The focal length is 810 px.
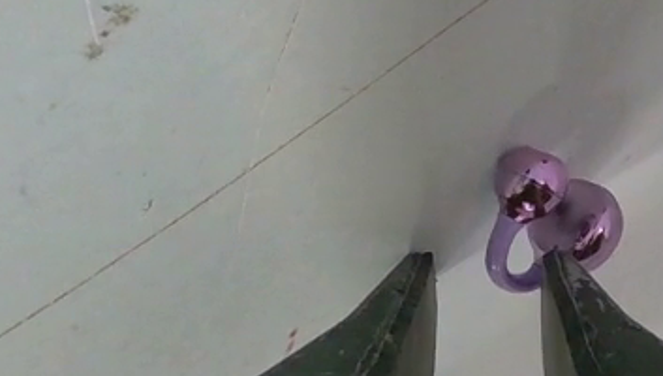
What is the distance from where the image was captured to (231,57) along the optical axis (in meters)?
0.10

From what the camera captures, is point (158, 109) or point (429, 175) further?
point (429, 175)

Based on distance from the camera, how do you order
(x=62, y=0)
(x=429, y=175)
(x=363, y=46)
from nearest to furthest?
(x=62, y=0), (x=363, y=46), (x=429, y=175)

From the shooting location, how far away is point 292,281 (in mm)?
138

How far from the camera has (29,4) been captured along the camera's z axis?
91 mm

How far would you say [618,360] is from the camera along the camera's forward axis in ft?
0.29

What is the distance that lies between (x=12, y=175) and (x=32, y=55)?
0.02 m

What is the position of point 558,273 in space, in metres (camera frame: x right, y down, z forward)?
(0.035, 0.013, 0.122)

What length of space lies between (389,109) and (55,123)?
4.6cm

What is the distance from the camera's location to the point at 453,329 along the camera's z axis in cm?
17.2

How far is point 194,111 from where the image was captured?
0.11 metres

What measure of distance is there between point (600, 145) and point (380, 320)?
71 mm

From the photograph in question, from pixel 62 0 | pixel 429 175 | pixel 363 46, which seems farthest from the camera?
pixel 429 175

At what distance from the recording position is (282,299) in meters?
0.14

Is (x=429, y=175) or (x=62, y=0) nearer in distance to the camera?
(x=62, y=0)

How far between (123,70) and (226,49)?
12 mm

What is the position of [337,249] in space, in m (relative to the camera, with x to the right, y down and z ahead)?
(0.002, 0.010, 0.138)

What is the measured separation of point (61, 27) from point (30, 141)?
15 mm

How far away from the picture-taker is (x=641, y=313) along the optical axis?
213 mm

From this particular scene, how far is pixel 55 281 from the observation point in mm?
116

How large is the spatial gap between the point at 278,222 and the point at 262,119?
2.1 cm

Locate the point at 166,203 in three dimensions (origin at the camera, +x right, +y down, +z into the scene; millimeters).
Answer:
(-22, 2, 116)

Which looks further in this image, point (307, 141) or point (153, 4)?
point (307, 141)
